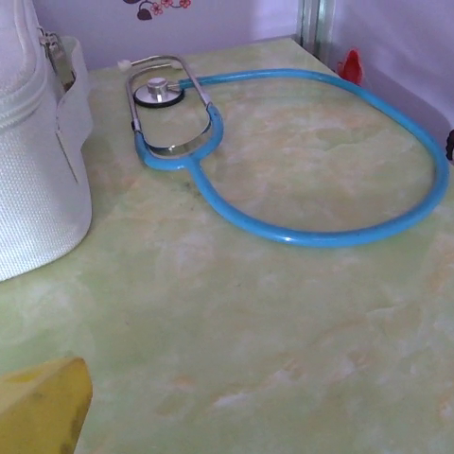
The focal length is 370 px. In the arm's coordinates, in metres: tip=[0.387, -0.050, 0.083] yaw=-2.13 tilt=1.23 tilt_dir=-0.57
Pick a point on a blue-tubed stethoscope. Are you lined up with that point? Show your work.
Blue-tubed stethoscope: at (339, 235)
Spot straight below the gripper: (271, 451)
Gap right in the image ≈ 0.041 m
Gap up in the image ≈ 0.107 m
Image right, in the arm's axes = (cos(yaw), sin(yaw)) = (cos(-2.13), sin(-2.13)) = (-0.531, -0.848)
Image up, in the arm's axes = (-sin(yaw), cos(yaw)) = (0.848, -0.531)
Move = gap right × image right + gap up × image up = 0.041 × (-0.531, -0.848) + 0.107 × (0.848, -0.531) = (0.069, -0.092) m
Goal = tip + move = (0.387, -0.050) + (0.069, -0.092) = (0.456, -0.142) m
Length of the move = √(0.069² + (-0.092)²) = 0.115 m
Lined up (within 0.02 m)? 0.115 ≥ 0.02, so no
